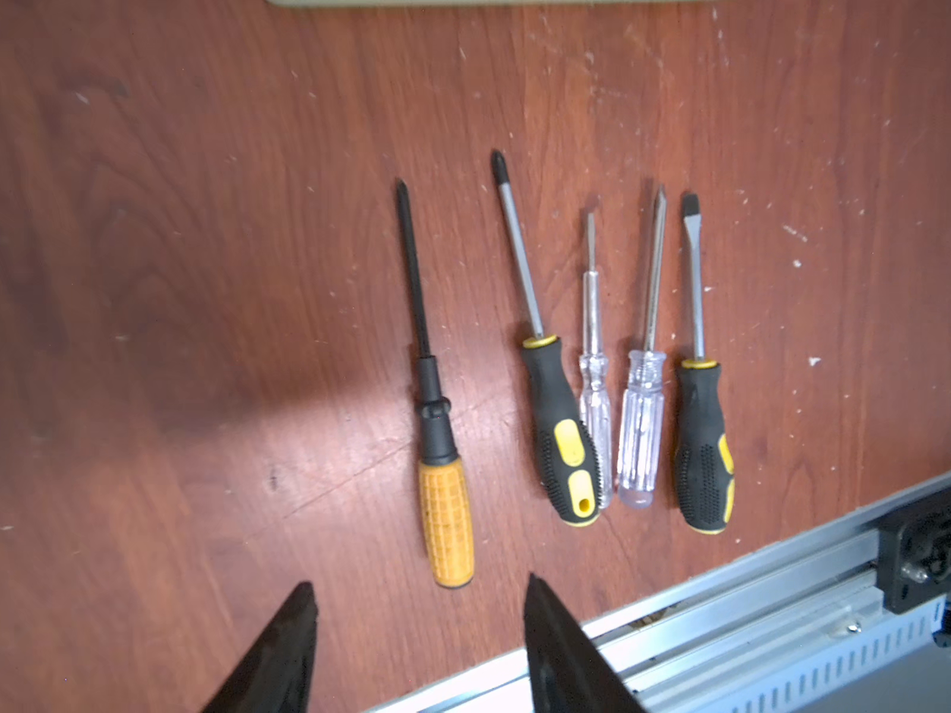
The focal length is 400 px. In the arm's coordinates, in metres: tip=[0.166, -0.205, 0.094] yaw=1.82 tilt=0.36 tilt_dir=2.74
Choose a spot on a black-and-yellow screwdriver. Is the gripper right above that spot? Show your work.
Black-and-yellow screwdriver: pixel (704, 464)
Spot straight below the gripper: (375, 450)
Error right in the picture ≈ 0.161 m
Error up in the picture ≈ -0.014 m
Picture right, in the arm's axes = (cos(yaw), sin(yaw)) = (cos(1.82), sin(1.82)) = (-0.247, 0.969)
Picture up, in the arm's axes = (-sin(yaw), cos(yaw)) = (-0.969, -0.247)
Move = error right * picture right + error up * picture up = 0.161 * (-0.247, 0.969) + (-0.014) * (-0.969, -0.247) = (-0.026, 0.159) m
New position = tip + move = (0.166, -0.205) + (-0.026, 0.159) = (0.140, -0.046) m
Length of the move = sqrt((-0.026)^2 + 0.159^2) = 0.161 m
Lined up (within 0.02 m)? 0.161 >= 0.02, so no
